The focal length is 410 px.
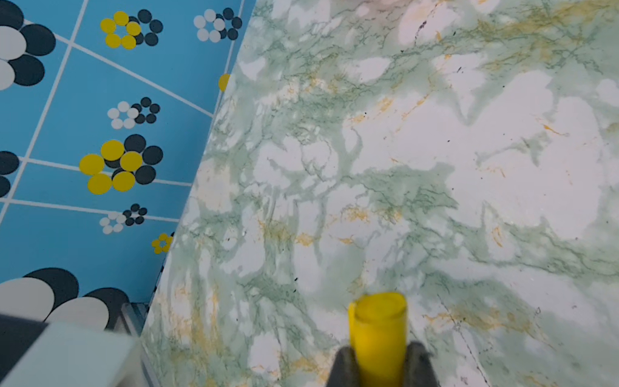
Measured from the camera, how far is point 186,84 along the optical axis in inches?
24.93

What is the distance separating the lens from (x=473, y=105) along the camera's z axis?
275 millimetres

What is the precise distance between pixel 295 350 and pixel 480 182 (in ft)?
0.72

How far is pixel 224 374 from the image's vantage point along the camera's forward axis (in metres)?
0.46

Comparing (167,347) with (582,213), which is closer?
(582,213)

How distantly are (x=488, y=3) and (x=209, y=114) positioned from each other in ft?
1.60

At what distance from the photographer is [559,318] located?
0.22 m

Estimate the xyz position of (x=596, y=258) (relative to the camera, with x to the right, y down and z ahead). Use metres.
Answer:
(0.156, 0.033, 0.206)

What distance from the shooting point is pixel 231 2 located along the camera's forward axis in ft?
2.05

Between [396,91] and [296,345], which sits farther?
[296,345]

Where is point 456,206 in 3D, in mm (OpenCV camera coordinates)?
(104, 8, 276)

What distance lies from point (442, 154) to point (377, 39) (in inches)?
5.31

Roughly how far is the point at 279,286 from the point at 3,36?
0.42m

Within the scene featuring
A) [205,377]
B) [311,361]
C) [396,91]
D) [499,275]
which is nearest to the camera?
[499,275]

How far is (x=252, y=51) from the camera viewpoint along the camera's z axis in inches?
21.37

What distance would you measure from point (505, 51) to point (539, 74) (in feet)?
0.10

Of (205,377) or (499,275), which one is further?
(205,377)

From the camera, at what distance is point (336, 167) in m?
0.38

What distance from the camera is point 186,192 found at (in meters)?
0.69

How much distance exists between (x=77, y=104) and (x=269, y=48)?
0.26m

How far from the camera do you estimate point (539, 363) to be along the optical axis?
0.22 meters

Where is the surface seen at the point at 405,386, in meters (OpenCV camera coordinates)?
(0.019, 0.035, 0.082)

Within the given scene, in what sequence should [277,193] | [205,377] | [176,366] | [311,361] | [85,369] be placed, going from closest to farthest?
[85,369] < [311,361] < [277,193] < [205,377] < [176,366]
